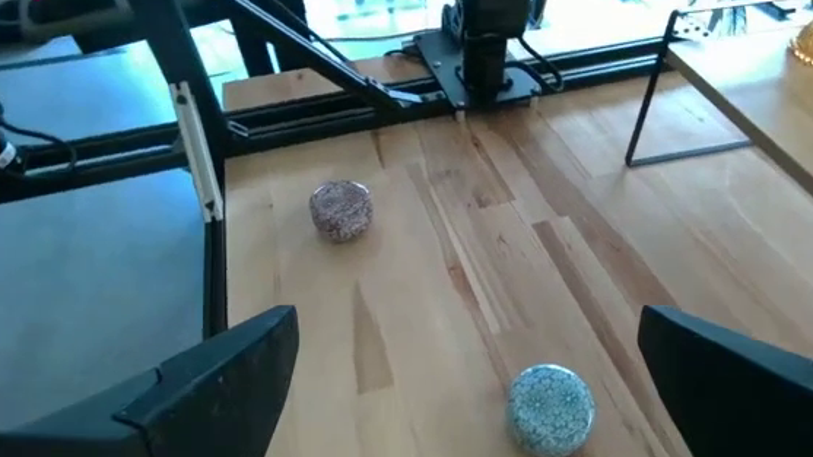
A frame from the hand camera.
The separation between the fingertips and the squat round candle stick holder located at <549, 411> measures 10.2 inches.
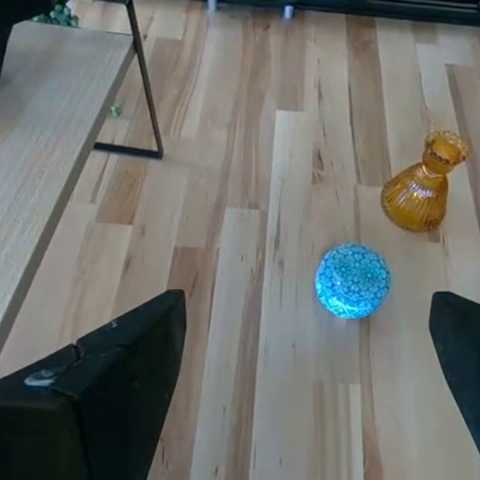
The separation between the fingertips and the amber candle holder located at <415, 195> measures 14.2 inches.
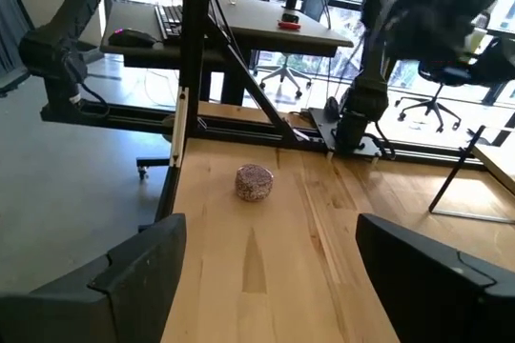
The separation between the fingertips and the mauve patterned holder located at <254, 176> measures 15.8 inches.
